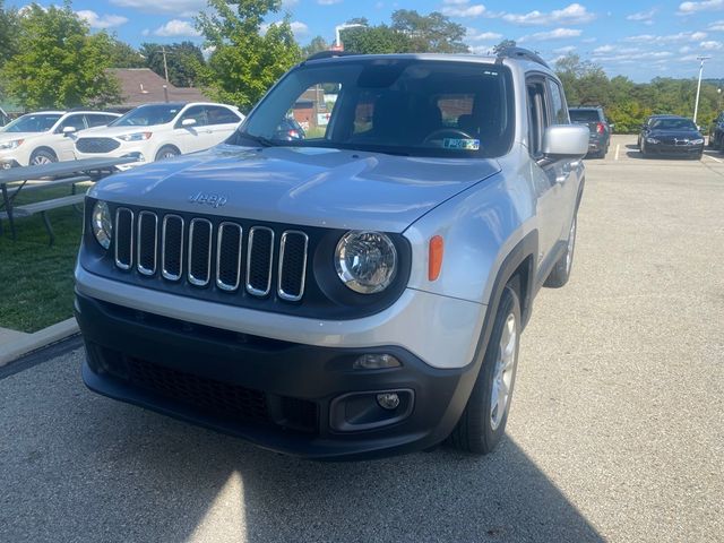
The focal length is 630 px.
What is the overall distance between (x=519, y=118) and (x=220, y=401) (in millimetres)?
2302

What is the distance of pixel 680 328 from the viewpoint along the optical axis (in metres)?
5.04

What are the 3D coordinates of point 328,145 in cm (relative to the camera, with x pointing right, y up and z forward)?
(-20, 76, 379)

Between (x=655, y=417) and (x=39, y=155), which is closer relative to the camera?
(x=655, y=417)

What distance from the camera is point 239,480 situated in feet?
9.74

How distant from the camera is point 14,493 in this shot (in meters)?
2.88

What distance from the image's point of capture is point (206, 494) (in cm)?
286

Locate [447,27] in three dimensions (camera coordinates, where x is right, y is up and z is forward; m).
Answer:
(9.56, 27.29, 70.81)

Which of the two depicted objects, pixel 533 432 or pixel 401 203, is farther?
pixel 533 432

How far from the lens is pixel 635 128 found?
41469 mm

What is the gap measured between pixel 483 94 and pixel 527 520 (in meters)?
2.40

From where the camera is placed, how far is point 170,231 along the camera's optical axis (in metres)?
2.67

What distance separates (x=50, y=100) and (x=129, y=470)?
2588 cm

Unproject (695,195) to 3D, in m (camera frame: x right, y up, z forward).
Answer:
(6.76, 1.55, 12.83)

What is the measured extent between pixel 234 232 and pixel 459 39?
7320 centimetres

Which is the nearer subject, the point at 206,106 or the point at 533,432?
the point at 533,432

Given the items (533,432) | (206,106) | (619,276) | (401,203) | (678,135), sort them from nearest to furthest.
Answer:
(401,203), (533,432), (619,276), (206,106), (678,135)

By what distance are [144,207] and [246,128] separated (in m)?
1.71

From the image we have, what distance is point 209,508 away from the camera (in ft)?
9.08

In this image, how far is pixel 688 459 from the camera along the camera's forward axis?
10.4 ft

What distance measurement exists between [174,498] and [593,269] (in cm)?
538

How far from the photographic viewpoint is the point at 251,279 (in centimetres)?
247

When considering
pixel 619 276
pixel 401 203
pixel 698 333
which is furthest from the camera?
pixel 619 276
